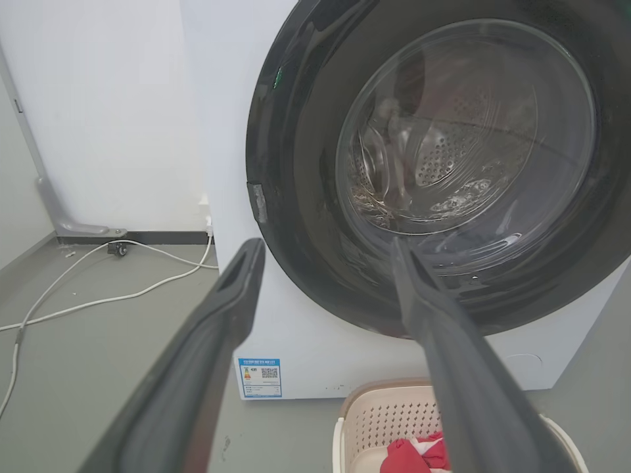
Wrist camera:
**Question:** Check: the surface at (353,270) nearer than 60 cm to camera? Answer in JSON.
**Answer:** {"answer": true}

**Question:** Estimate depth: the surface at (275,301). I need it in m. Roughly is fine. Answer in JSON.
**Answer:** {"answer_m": 0.49}

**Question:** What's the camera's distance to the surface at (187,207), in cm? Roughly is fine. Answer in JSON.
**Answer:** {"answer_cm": 109}

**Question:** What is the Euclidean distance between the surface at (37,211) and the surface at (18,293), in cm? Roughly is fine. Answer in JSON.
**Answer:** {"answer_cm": 25}

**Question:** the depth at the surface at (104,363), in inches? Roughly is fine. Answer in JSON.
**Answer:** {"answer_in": 29}

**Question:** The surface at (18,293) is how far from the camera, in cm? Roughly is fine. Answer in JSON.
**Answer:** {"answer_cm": 95}

